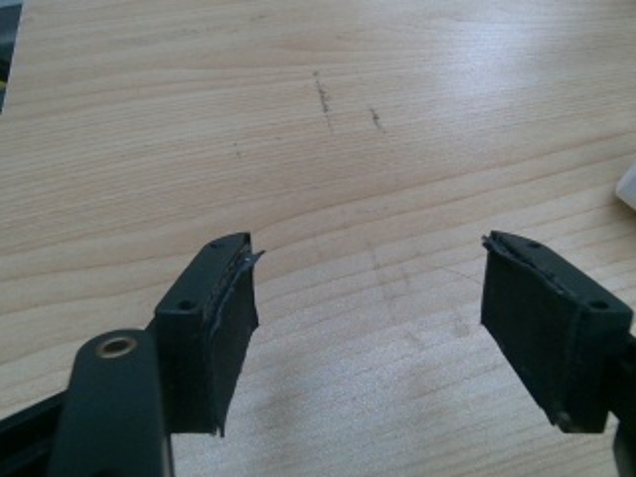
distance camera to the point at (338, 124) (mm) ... 194
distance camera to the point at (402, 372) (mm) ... 136
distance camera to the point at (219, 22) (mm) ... 239
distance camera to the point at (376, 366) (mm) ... 137
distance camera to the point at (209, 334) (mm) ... 72
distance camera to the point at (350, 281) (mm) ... 154
